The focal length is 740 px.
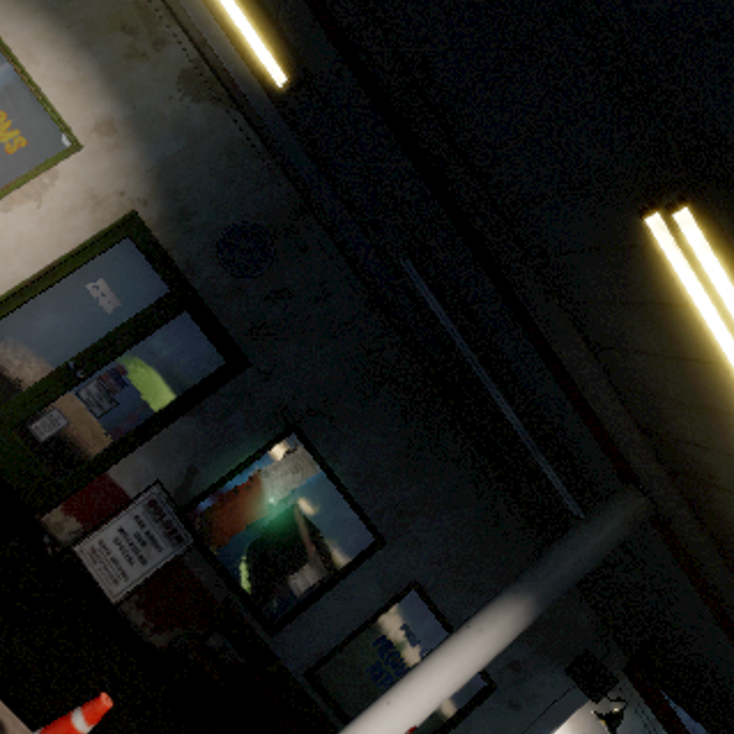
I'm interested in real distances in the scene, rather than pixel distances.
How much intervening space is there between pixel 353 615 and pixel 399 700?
403 centimetres

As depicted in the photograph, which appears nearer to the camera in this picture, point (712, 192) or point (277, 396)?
point (712, 192)

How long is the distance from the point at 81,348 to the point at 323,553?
10.9ft

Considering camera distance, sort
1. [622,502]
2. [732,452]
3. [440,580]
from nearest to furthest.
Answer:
[732,452] → [622,502] → [440,580]

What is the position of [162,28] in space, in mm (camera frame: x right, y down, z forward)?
(-2034, -3414, 7458)

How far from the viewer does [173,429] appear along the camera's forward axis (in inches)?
310

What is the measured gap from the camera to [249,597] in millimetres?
8244

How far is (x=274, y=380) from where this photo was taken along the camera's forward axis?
26.3ft

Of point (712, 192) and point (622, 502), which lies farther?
point (622, 502)

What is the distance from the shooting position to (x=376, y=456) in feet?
27.3

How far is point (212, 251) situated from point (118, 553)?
10.2 feet

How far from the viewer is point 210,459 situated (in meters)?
7.97

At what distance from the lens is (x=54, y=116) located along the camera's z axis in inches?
290

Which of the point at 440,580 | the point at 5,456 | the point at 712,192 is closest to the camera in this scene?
the point at 712,192

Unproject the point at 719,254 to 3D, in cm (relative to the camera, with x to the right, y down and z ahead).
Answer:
(126, -40, 250)

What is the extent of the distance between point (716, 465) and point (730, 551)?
996 millimetres

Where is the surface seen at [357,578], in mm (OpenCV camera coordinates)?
(-69, 2342, 8403)

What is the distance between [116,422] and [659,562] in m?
5.43

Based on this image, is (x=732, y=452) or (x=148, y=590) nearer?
(x=732, y=452)

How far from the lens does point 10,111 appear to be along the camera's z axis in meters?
7.34

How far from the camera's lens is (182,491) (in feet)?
26.1

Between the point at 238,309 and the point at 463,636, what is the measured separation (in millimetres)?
4442

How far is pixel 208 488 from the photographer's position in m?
7.97
